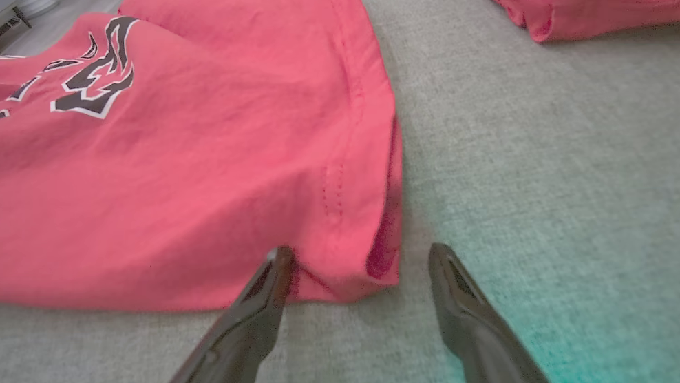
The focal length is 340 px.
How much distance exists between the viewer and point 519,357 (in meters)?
0.06

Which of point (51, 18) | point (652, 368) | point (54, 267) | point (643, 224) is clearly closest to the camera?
point (652, 368)

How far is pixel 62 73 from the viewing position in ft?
0.66

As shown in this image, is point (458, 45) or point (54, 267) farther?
point (458, 45)

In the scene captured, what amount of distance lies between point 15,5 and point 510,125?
10.740 feet

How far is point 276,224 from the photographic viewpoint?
106 mm

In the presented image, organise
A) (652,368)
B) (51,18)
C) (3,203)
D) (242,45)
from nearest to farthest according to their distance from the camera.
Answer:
(652,368) < (3,203) < (242,45) < (51,18)

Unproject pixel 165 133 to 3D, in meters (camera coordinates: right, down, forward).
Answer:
(-0.072, -0.024, 0.146)

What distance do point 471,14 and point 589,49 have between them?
0.06 meters

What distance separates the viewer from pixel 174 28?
207 millimetres

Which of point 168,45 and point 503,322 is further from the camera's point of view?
point 168,45

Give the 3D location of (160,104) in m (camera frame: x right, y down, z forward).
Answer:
(-0.076, -0.037, 0.152)

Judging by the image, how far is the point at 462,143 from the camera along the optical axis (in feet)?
0.40

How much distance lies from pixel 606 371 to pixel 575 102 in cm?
9.4

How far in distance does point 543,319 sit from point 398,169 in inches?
2.28

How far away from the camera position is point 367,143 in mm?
112

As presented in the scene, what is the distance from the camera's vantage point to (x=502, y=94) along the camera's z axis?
13.3cm

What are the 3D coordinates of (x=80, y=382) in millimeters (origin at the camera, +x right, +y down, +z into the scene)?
(-76, 56, 94)

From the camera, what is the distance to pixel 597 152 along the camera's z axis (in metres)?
0.11

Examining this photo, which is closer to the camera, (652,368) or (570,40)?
(652,368)

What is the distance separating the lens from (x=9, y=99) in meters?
0.19

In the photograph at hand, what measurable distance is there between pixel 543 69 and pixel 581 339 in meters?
0.11

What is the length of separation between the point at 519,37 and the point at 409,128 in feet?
0.25
